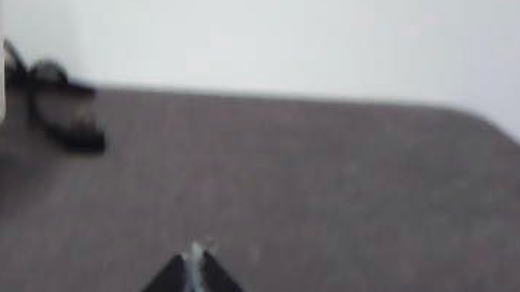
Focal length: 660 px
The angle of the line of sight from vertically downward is 68 degrees.
